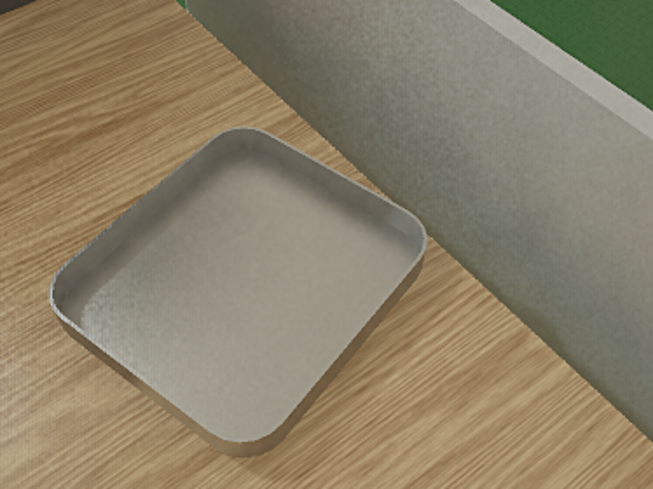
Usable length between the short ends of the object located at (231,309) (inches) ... 8.8
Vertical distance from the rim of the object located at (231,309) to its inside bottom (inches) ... 1.0
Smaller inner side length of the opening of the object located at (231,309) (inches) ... 7.9
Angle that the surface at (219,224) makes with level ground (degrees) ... 0
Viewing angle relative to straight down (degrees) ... 37
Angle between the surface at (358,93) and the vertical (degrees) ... 0
